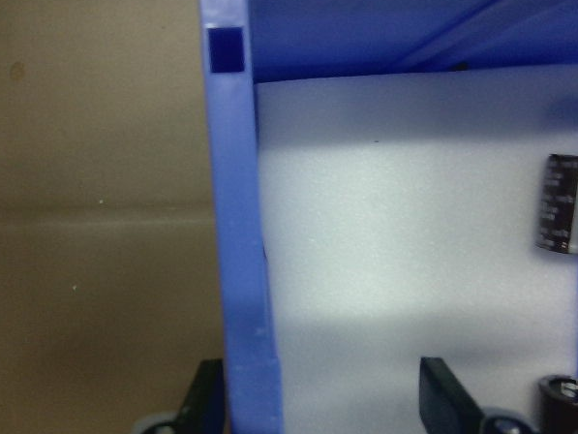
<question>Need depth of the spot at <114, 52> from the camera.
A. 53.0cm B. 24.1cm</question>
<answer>B</answer>
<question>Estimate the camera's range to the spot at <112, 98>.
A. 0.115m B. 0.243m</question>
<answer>B</answer>
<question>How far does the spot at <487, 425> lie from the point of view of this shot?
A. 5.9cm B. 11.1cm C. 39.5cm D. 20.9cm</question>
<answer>B</answer>
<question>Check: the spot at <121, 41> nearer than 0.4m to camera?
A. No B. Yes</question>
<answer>B</answer>
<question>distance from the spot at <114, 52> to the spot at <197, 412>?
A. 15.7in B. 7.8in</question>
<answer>B</answer>
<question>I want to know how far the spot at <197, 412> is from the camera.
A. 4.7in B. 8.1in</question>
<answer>A</answer>
